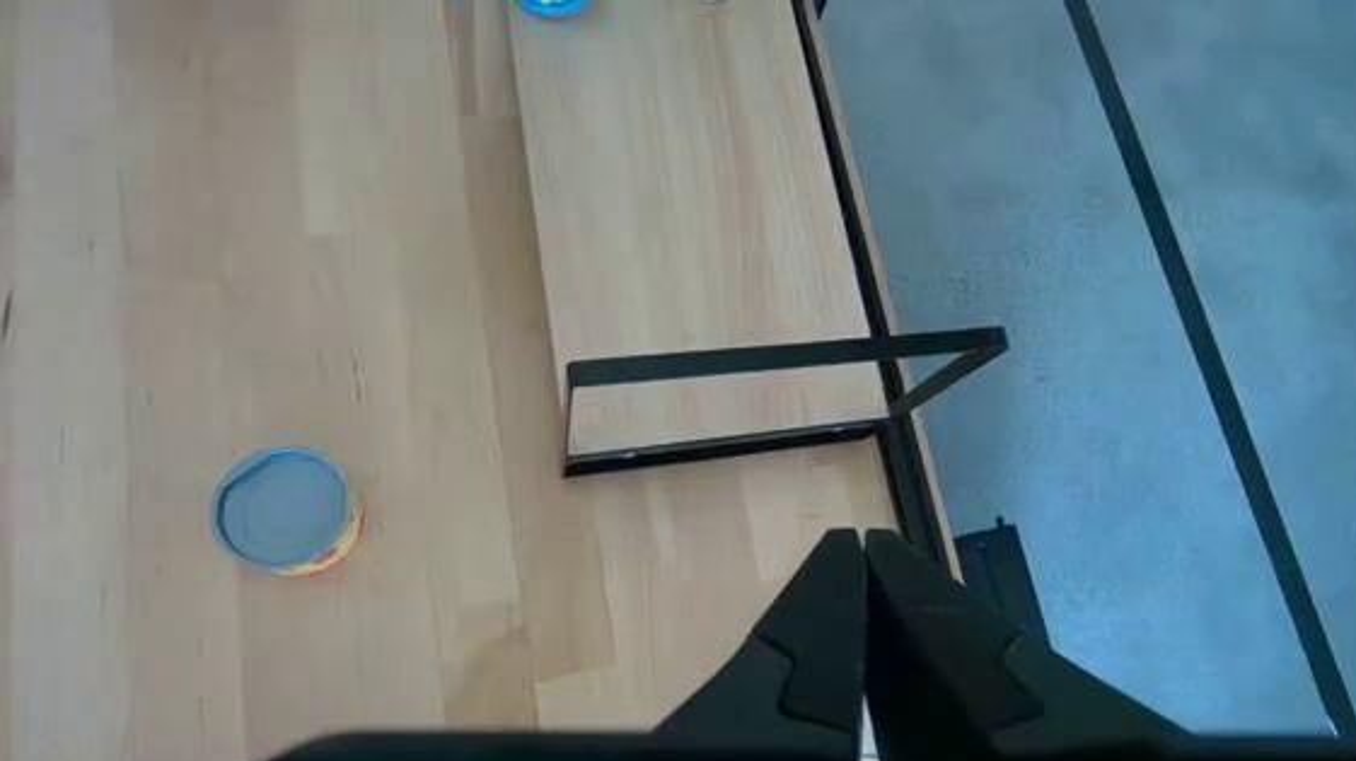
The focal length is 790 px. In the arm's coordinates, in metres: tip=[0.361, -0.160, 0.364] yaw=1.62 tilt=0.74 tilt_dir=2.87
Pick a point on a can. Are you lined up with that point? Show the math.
Can: pixel (281, 508)
Spot straight below the gripper: (612, 664)
Error right in the picture ≈ -0.176 m
Error up in the picture ≈ 0.073 m
Picture right, in the arm's axes = (cos(yaw), sin(yaw)) = (cos(1.62), sin(1.62)) = (-0.049, 0.999)
Picture up, in the arm's axes = (-sin(yaw), cos(yaw)) = (-0.999, -0.049)
Move = error right * picture right + error up * picture up = -0.176 * (-0.049, 0.999) + 0.073 * (-0.999, -0.049) = (-0.064, -0.179) m
Target = tip + move = (0.361, -0.160) + (-0.064, -0.179) = (0.297, -0.339) m
Distance to move = sqrt((-0.064)^2 + (-0.179)^2) = 0.190 m
Lined up (within 0.02 m)? 0.190 >= 0.02, so no
